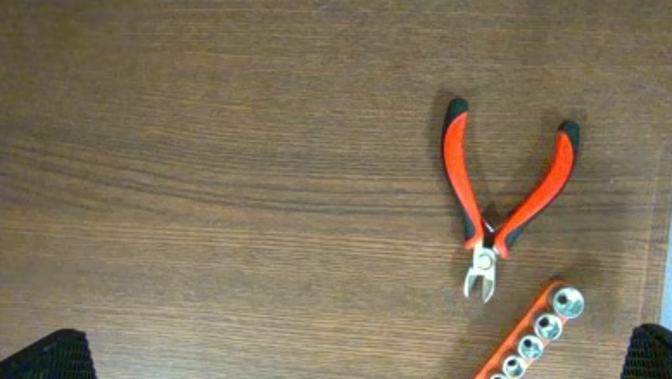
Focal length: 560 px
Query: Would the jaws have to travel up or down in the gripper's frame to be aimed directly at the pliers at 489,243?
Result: down
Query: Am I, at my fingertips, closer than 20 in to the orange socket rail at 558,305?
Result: Yes.
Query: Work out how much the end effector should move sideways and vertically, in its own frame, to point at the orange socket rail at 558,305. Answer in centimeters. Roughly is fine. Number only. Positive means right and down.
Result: (10, 13)
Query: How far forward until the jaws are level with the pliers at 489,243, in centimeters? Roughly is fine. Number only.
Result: 19
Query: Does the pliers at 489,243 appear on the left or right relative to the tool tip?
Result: right
